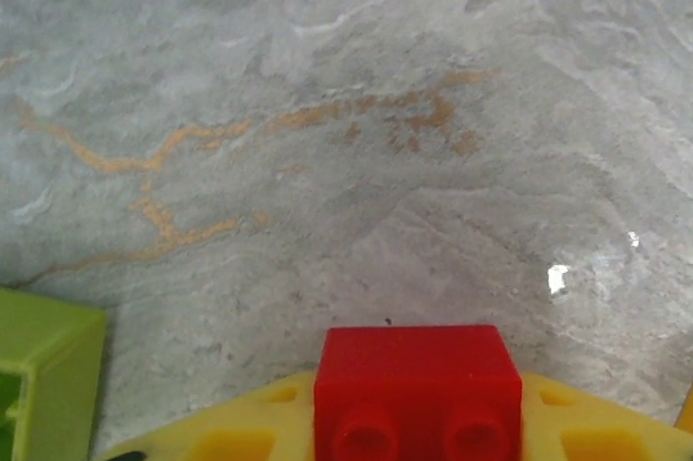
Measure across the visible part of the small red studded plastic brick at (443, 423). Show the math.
True span ~ 2.9 cm
Edge pixels: (314, 423), (521, 423)
Span in the image = 521 - 314 = 207 px
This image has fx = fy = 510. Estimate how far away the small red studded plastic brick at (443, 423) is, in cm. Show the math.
Distance = focal length * true span / span in the image = 510 * 2.9 / 207 = 7.1 cm
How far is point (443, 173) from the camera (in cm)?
8.8
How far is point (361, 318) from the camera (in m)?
0.093
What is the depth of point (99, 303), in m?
0.089
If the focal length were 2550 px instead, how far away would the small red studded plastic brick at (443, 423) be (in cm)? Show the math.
Distance = focal length * true span / span in the image = 2550 * 2.9 / 207 = 35.7 cm
